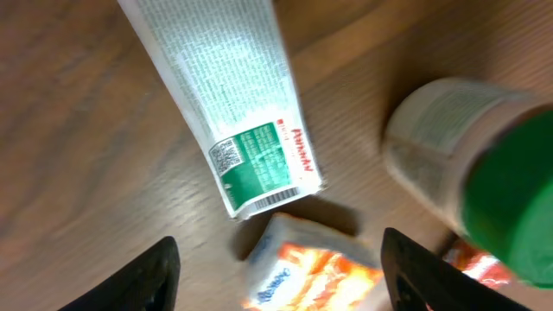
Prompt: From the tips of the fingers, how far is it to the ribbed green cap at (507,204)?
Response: 3.3 inches

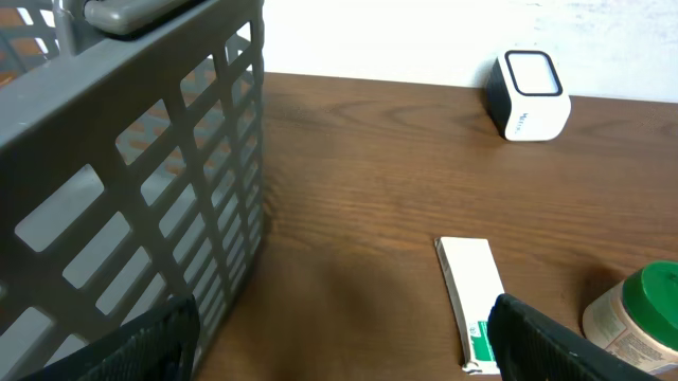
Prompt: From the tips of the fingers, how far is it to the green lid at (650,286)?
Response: 11.3 inches

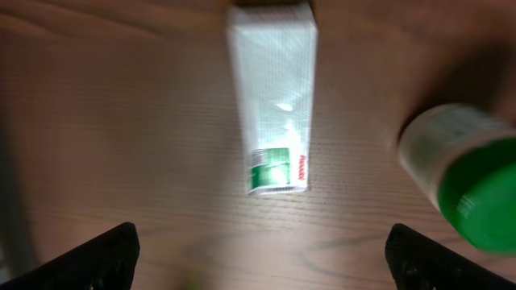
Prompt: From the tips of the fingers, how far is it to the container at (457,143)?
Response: 5.7 inches

